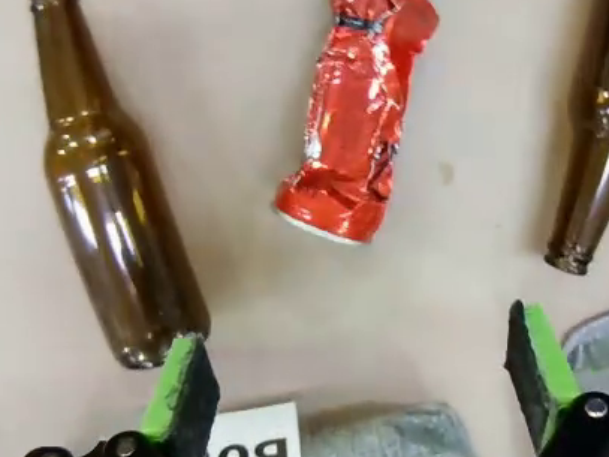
| sensor-to-point (310,75) distance (millimeters) | 271 |
| depth of point (210,228) (millimeters) | 288 |
| distance camera to point (193,325) (millimeters) | 260 |
| depth of point (95,20) (millimeters) | 261 |
| depth reading for point (270,170) (millimeters) | 281 |
| point (282,288) z distance from camera (millimeters) | 296 |
